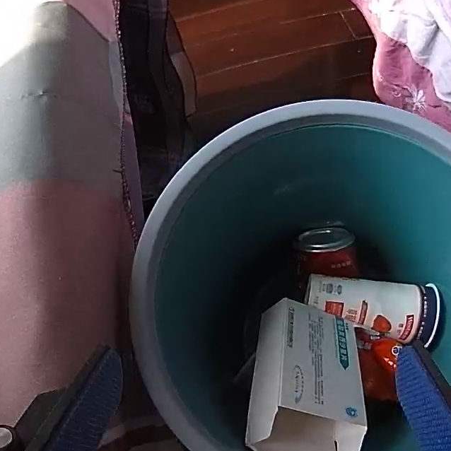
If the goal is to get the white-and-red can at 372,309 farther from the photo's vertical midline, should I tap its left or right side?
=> Left.
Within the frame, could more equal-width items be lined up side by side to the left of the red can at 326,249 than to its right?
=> Yes.
